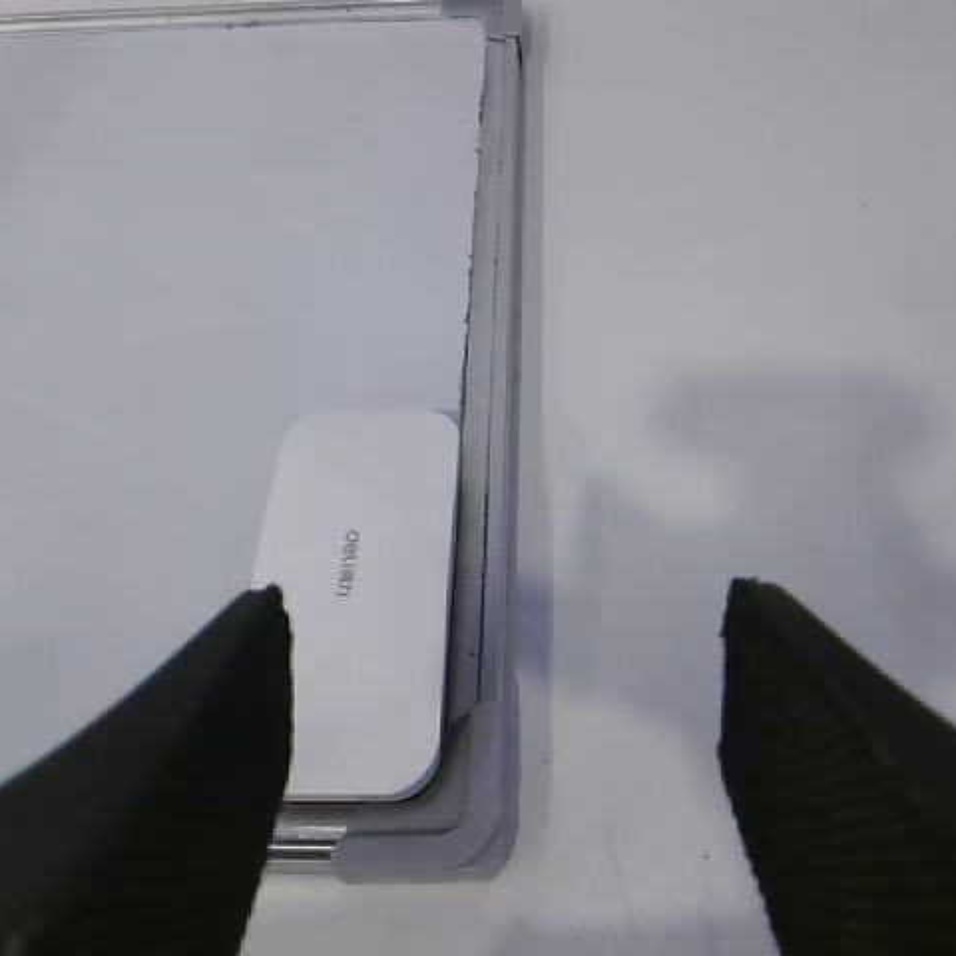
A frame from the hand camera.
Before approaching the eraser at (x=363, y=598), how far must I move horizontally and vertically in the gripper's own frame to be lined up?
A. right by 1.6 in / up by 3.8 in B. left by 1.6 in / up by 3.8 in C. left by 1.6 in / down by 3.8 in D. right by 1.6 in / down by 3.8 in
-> C. left by 1.6 in / down by 3.8 in
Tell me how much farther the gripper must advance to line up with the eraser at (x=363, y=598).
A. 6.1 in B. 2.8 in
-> A. 6.1 in
